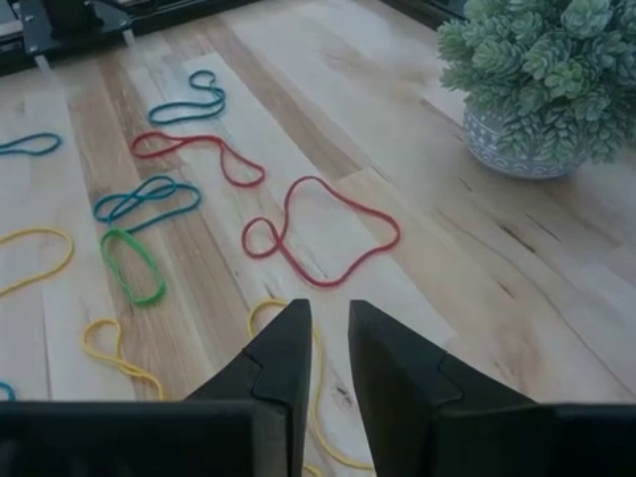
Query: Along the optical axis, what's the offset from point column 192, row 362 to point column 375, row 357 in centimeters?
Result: -16.0 centimetres.
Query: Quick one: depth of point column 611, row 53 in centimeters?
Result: 23.2 centimetres.
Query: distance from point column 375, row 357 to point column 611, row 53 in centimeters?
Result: 23.6 centimetres.
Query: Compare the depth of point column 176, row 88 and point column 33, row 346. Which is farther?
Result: Point column 176, row 88.
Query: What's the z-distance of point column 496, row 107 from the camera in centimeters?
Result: 27.8 centimetres.
